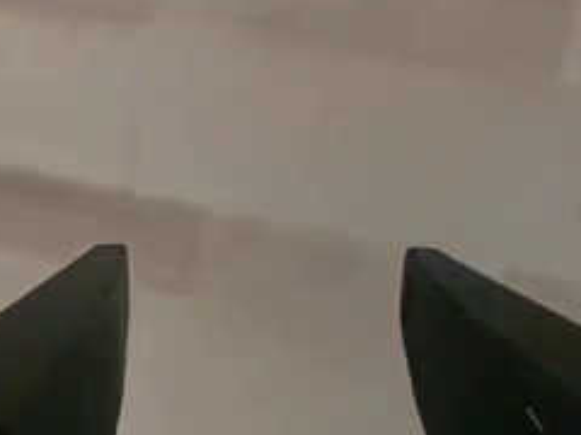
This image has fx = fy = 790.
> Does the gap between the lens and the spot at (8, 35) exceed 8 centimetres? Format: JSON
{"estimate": true}
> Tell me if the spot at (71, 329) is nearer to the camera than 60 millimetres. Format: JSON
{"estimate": false}
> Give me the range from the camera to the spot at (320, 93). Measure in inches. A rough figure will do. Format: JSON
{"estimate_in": 8}
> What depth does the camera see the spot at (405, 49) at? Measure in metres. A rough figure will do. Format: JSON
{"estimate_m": 0.19}
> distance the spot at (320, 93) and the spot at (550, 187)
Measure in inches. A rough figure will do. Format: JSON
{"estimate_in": 2}
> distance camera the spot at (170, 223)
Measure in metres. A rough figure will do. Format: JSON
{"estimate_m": 0.21}
